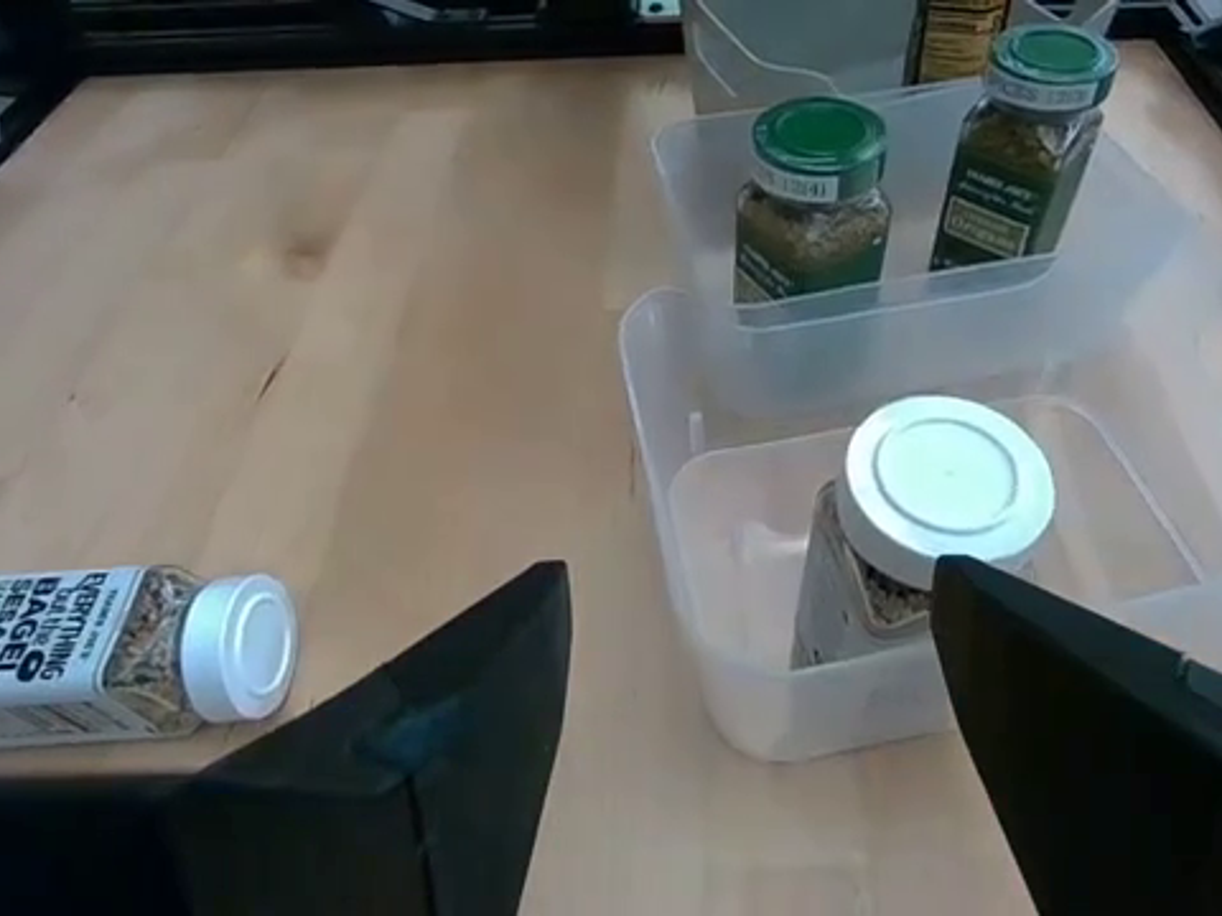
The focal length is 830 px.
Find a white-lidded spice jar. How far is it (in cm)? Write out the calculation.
Position in the image: (126, 652)
Edges: (77, 571), (87, 742)
Size in the image = sqrt((87 - 77)**2 + (742 - 571)**2) = 171 px
Physical size ~ 5.3 cm
Distance from the camera = focal length * physical size / size in the image = 830 * 5.3 / 171 = 25.7 cm
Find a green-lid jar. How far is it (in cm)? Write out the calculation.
Position in the image: (1029, 128)
Edges: (960, 132), (1083, 173)
Size in the image = sqrt((1083 - 960)**2 + (173 - 132)**2) = 130 px
Physical size ~ 5.0 cm
Distance from the camera = focal length * physical size / size in the image = 830 * 5.0 / 130 = 31.9 cm
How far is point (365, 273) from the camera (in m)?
0.412
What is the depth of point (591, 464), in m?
0.330
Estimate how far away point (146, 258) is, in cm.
42.9
